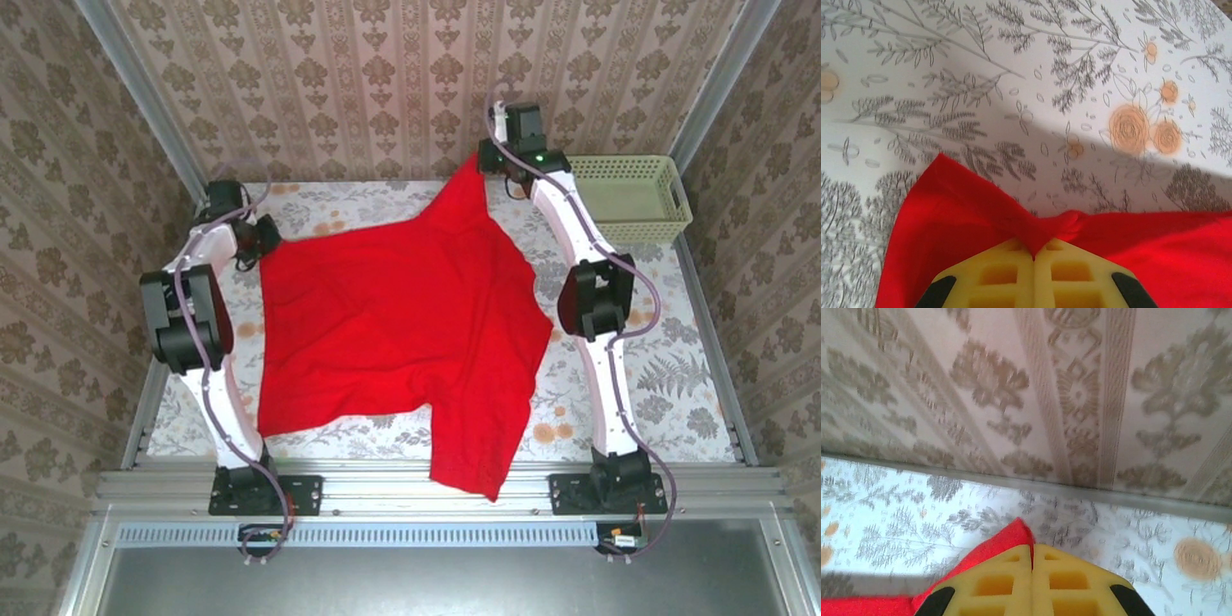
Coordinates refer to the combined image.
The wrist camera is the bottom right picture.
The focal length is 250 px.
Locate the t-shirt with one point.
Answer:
(997, 549)

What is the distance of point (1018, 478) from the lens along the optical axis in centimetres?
34.8

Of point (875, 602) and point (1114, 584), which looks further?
point (875, 602)

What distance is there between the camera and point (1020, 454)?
291mm

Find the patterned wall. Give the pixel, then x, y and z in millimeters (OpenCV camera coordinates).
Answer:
(1078,391), at (37, -53, 186)

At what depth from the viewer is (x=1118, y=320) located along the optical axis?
13.5 cm

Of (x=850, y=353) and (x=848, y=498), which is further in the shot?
(x=848, y=498)

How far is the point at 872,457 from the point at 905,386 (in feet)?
0.870

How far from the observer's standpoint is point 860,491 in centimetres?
38.3

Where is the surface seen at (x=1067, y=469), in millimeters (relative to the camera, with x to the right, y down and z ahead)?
(46, 10, 296)

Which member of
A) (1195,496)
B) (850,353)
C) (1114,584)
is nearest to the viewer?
(1114,584)

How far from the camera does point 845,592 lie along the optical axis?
0.305 meters

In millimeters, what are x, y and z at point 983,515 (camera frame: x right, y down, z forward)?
(-56, 68, 316)

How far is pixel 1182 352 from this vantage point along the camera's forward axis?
5.56 inches

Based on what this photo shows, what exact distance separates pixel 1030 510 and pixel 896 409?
190 mm

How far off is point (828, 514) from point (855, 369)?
0.262 m

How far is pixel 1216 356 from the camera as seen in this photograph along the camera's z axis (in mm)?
138

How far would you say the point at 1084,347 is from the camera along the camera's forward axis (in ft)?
0.507

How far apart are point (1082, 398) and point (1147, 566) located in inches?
7.13
